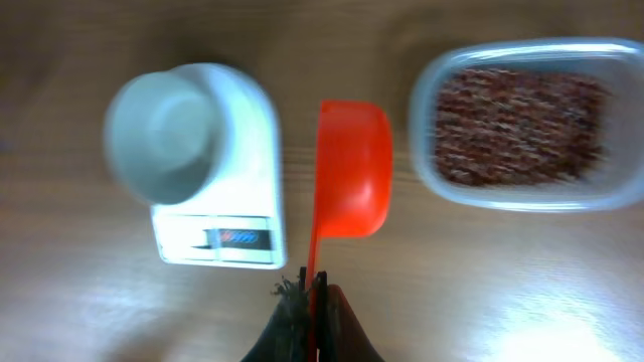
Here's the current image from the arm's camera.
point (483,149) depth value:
25 cm.
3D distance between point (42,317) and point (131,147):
36 cm.
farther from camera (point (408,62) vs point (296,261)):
Point (296,261).
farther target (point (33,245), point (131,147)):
Point (33,245).
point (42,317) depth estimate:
47 cm.
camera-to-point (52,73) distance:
42 cm.
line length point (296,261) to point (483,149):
22 cm.
